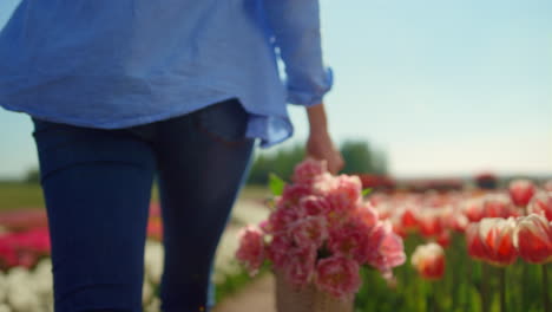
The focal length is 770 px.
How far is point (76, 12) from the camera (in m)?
0.999
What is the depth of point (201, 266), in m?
1.154
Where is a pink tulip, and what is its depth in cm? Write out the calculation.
Position in the image: (385, 249)
Opposite edges: (381, 222), (389, 278)
Apparent size = √((389 − 381)² + (278 − 222)²) = 57 px
Real size ≈ 9.6 cm
Depth = focal length × real size / apparent size = 770 × 9.6 / 57 = 129.7 cm
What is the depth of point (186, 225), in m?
1.113
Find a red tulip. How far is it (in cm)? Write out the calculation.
Position in the image: (492, 240)
Opposite edges: (468, 227), (517, 254)
Apparent size = √((517 − 468)² + (254 − 227)²) = 56 px
Real size ≈ 9.1 cm
Depth = focal length × real size / apparent size = 770 × 9.1 / 56 = 125.1 cm
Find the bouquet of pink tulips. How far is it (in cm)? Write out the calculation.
Position in the image: (321, 233)
Opposite edges: (242, 229), (402, 245)
Apparent size = √((402 − 242)² + (245 − 229)²) = 161 px
Real size ≈ 27.5 cm
Depth = focal length × real size / apparent size = 770 × 27.5 / 161 = 131.5 cm
